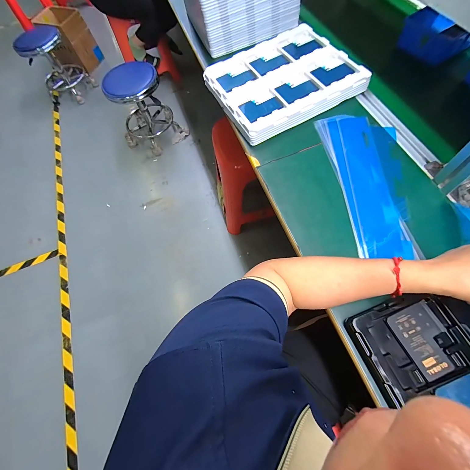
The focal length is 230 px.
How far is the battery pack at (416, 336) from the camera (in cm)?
33.5
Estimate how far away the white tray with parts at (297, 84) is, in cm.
59.2
